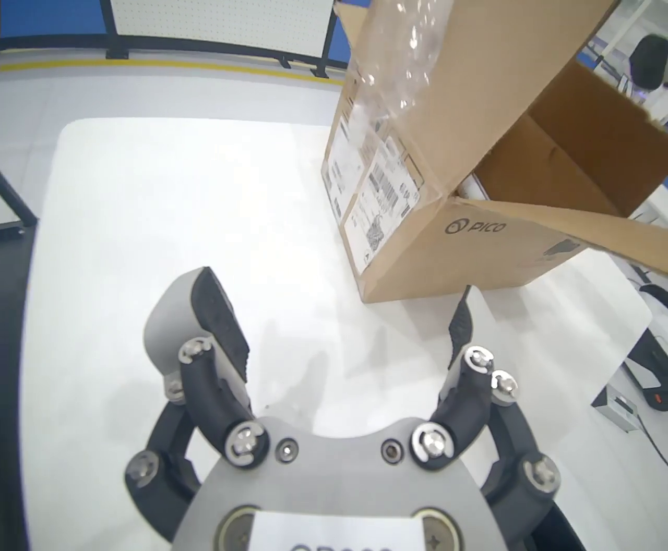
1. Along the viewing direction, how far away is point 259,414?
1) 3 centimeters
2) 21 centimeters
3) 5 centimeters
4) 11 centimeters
2
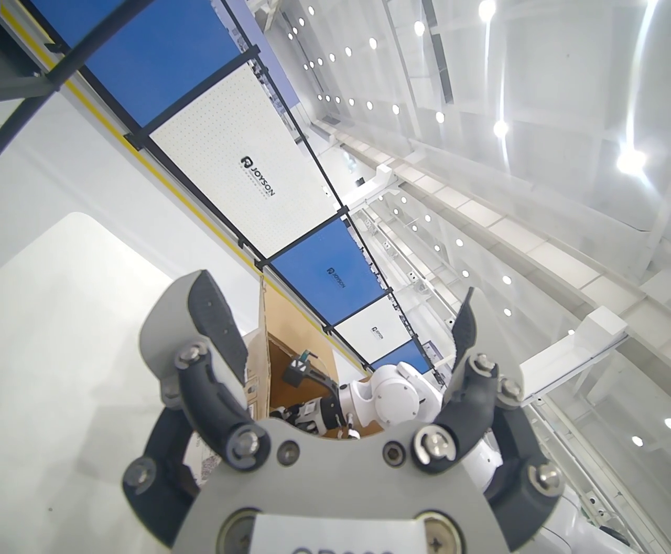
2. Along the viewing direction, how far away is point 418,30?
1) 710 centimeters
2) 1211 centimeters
1
